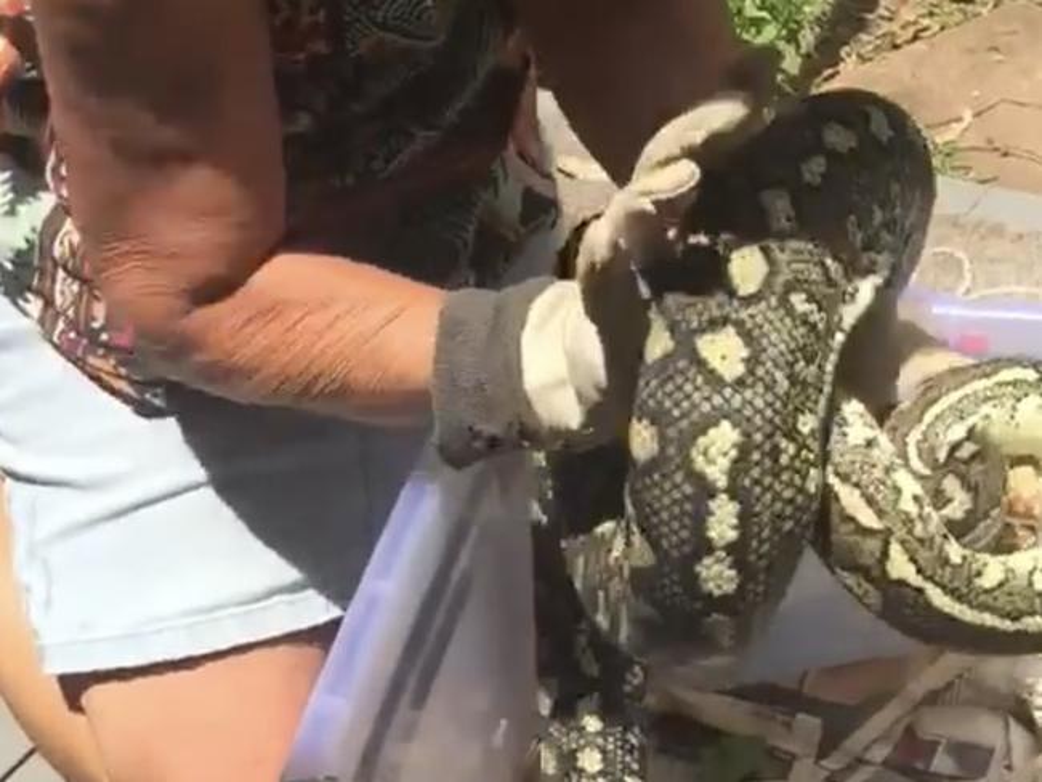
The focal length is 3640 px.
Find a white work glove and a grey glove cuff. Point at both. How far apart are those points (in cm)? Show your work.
White work glove: at (577, 319), depth ≈ 184.3 cm
Grey glove cuff: at (483, 374), depth ≈ 187.5 cm
Gap in the image plane ≈ 5.5 cm
Depth gap = 187.5 − 184.3 = 3.2 cm
Total distance = √(gap in the image plane² + depth gap²) = √(5.5² + 3.2²) = 6.4 cm
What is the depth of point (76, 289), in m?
2.142
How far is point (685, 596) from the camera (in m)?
1.806
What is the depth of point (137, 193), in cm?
192.1
